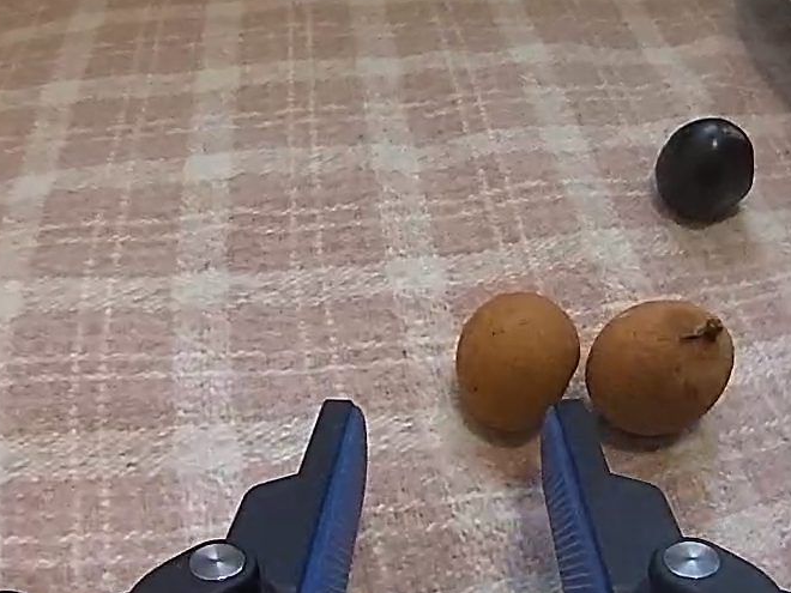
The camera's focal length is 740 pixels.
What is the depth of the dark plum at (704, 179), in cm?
19.3
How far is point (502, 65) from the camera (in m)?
0.224
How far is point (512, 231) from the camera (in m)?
0.179
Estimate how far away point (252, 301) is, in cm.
15.6
